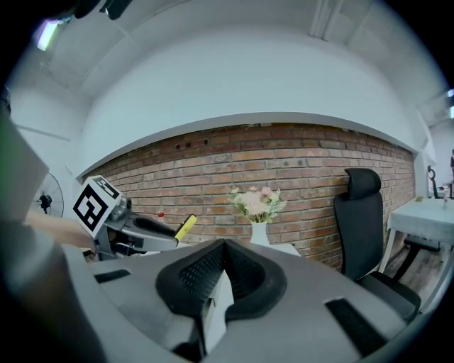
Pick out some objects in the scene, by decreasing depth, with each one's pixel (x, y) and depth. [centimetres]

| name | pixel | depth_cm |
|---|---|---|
| white flower vase | [259, 235] | 35.6 |
| pink white flower bouquet | [264, 205] | 35.4 |

